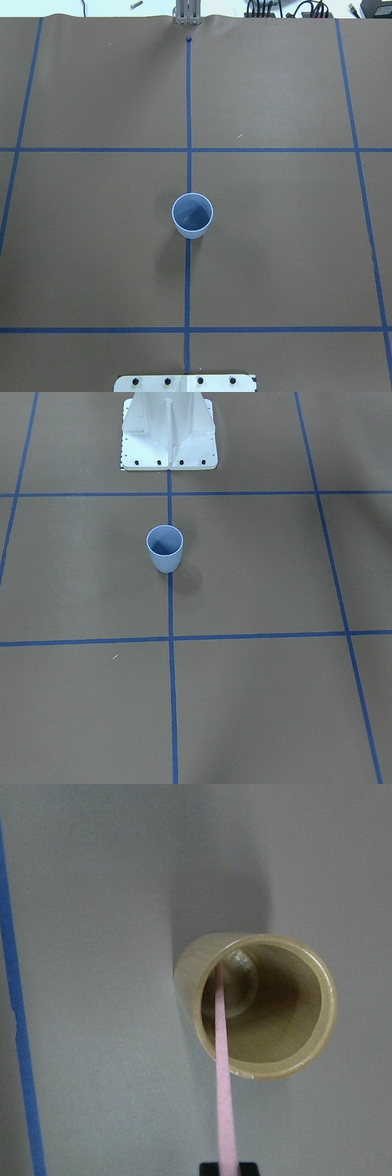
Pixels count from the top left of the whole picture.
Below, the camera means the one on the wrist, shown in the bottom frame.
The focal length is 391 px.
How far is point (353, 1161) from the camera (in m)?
0.374
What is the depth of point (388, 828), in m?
0.346
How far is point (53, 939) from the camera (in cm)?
31.4
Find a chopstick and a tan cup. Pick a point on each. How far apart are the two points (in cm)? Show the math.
Chopstick: at (223, 1084), depth ≈ 18.4 cm
Tan cup: at (295, 1049), depth ≈ 22.7 cm
Gap in the image plane ≈ 4.5 cm
Depth gap = 22.7 - 18.4 = 4.3 cm
Distance = √(gap in the image plane² + depth gap²) = √(4.5² + 4.3²) = 6.2 cm
